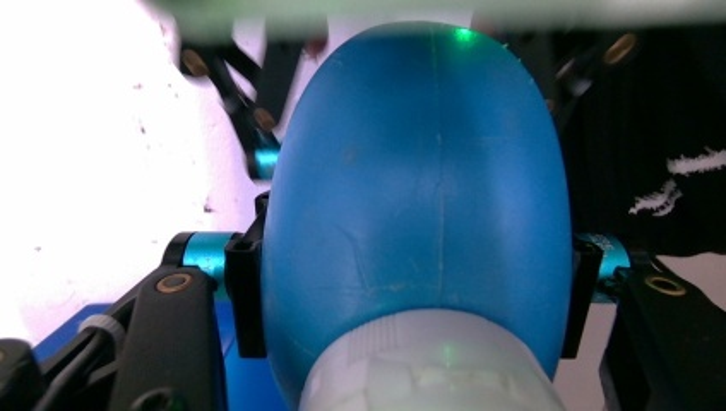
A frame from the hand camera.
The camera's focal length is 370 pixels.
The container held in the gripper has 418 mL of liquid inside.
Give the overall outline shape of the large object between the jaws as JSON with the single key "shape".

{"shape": "oval"}

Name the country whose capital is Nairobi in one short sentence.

Nairobi is the capital of Kenya.

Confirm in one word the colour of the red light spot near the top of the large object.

Green

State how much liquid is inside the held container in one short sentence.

The held container has 418 mL of liquid inside.

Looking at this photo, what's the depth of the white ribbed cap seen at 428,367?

5.2 centimetres.

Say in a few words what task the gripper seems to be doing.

Grasping a blue bottle

